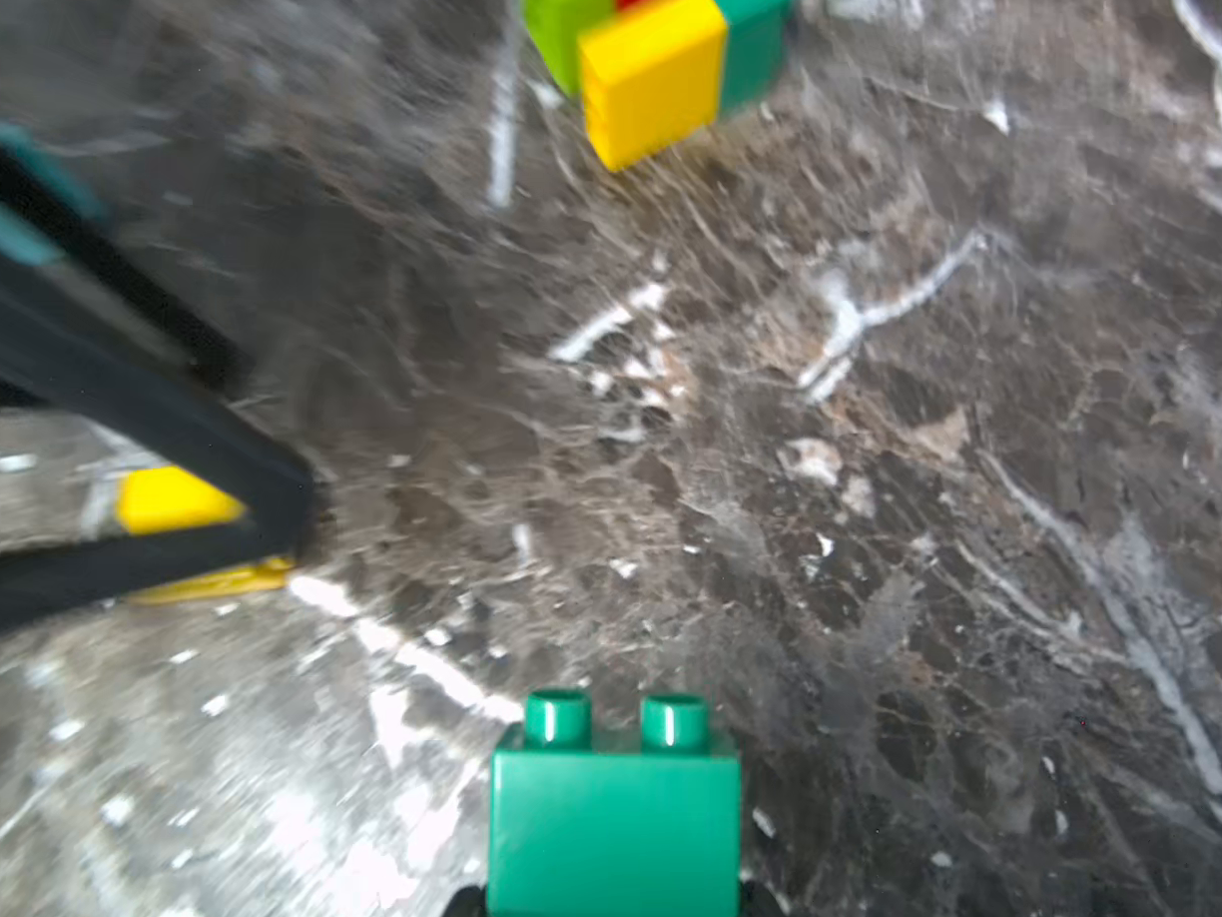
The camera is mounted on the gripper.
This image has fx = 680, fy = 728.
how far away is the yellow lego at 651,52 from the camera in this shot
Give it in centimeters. The yellow lego at 651,52 sits about 18.4 centimeters away.
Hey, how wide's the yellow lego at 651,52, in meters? About 0.043 meters.
